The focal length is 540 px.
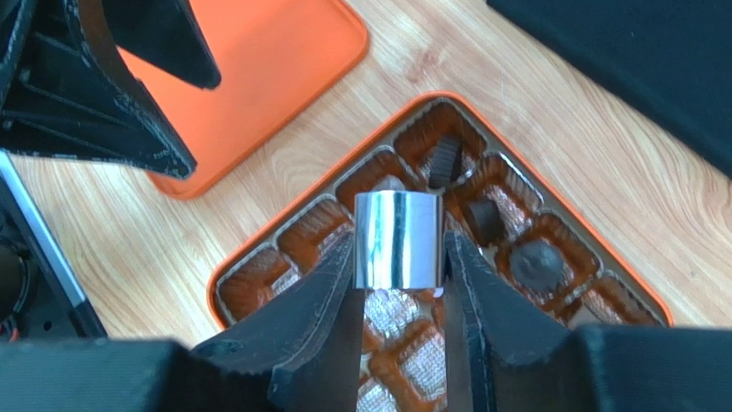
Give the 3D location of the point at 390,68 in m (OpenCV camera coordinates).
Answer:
(0.018, -0.096, 0.372)

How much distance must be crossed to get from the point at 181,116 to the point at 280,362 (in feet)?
1.204

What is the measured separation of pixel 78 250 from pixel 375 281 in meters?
0.345

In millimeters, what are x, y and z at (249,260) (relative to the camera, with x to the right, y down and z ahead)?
(-65, 31, 310)

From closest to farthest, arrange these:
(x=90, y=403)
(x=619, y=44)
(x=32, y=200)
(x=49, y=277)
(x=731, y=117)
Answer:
1. (x=90, y=403)
2. (x=731, y=117)
3. (x=619, y=44)
4. (x=49, y=277)
5. (x=32, y=200)

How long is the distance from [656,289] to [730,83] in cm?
13.2

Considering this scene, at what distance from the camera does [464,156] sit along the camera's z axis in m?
0.318

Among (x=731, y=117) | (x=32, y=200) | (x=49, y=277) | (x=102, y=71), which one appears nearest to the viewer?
(x=102, y=71)

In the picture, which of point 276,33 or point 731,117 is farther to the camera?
point 276,33

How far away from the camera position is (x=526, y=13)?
346 mm

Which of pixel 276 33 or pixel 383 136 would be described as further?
pixel 276 33

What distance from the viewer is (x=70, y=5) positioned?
0.169 metres

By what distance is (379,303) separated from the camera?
320 millimetres

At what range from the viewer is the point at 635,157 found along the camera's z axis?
0.318 meters

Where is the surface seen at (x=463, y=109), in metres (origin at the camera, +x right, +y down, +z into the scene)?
(0.055, -0.054, 0.294)

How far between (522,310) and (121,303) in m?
0.354

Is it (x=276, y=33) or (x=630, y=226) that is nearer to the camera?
(x=630, y=226)

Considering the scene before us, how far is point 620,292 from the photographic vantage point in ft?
0.853

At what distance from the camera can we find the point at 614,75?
323mm

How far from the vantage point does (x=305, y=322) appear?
8.7 cm

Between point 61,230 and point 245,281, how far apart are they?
181mm

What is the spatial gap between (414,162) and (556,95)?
10.7 centimetres

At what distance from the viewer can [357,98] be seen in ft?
1.222
